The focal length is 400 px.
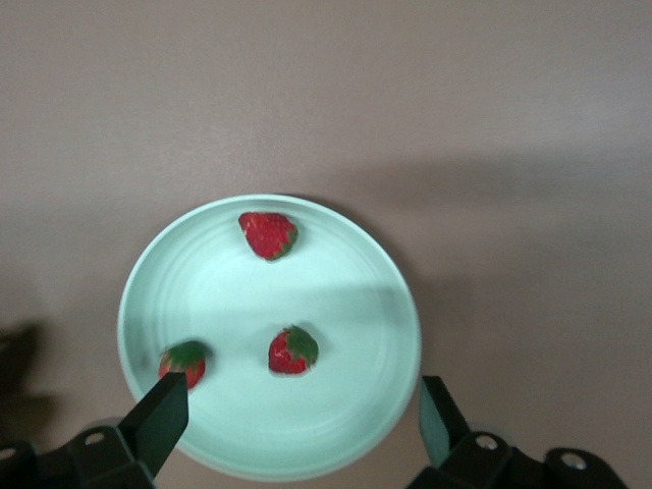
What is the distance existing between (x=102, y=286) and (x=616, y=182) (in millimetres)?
362

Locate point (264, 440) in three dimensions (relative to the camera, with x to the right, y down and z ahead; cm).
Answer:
(-4.8, 14.2, 29.1)

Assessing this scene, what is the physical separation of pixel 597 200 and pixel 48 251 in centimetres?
38.2

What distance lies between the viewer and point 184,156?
0.265m

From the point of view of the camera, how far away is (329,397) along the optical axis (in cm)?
28.7

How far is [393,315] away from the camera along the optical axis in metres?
0.266

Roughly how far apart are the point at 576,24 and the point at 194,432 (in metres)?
0.371

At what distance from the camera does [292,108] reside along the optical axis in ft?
0.843

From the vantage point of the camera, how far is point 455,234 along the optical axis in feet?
0.879

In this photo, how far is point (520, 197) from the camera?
261 mm

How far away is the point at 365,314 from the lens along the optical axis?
27.5 centimetres

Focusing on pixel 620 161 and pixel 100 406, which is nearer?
pixel 620 161

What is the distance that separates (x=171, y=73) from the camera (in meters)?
0.256

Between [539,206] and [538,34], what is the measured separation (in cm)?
10.7

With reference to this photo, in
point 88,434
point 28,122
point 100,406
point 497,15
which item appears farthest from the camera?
point 100,406

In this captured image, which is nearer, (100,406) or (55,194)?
(55,194)

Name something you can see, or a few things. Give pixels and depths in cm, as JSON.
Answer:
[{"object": "plate", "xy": [346, 428], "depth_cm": 28.2}]

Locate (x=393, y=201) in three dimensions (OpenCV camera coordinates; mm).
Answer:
(43, -32, 265)
